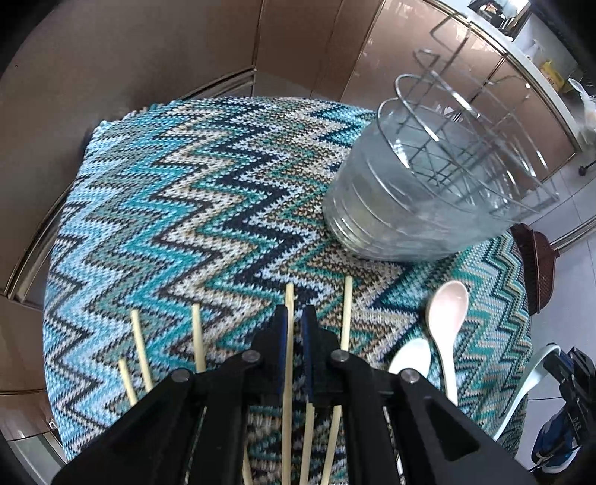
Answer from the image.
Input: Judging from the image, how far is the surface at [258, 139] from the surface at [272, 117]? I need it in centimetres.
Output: 3.8 cm
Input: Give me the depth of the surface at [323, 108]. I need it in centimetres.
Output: 22.4 cm
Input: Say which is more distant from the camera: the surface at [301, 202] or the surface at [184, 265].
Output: the surface at [301, 202]
